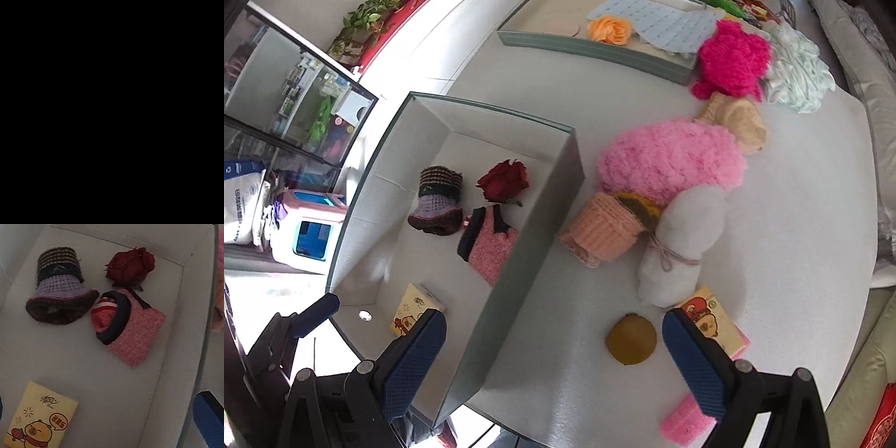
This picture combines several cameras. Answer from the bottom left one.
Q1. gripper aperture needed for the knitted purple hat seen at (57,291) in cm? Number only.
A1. 7

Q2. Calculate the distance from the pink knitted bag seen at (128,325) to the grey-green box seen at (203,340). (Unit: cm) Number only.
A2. 8

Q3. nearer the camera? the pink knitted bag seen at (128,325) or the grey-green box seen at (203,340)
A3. grey-green box

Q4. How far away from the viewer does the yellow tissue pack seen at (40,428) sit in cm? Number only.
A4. 20

